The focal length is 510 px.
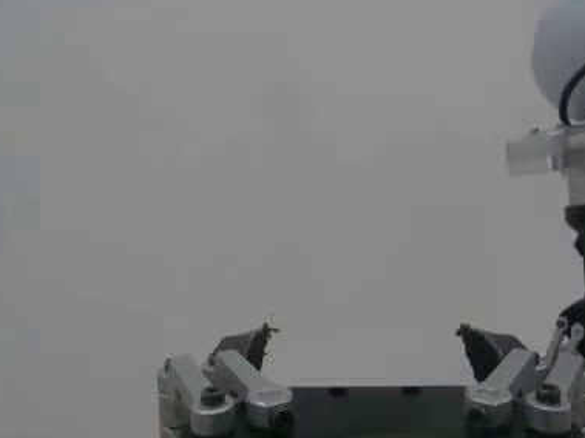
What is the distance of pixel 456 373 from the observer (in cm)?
66.7

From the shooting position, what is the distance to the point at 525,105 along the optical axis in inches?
26.58

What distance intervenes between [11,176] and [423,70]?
1.880 ft

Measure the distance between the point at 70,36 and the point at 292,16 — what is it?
11.80 inches

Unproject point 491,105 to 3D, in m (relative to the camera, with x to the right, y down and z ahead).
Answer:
(0.276, -0.156, 0.678)

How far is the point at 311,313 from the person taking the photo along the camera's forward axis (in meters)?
0.683

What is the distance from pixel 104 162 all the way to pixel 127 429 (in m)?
0.356

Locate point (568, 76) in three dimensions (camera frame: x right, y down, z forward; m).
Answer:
(0.184, -0.095, 0.320)

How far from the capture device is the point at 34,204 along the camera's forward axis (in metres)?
0.707

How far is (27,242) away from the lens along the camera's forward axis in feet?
2.316

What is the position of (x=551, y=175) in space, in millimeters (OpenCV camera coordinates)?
(358, -61, 669)

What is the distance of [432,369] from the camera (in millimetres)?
670

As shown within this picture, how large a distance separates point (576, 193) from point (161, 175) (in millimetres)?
525

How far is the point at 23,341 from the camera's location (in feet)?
2.306

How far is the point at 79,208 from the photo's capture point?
27.71 inches

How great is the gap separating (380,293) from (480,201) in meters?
0.187

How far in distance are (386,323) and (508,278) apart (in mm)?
178

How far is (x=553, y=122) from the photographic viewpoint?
0.672 meters
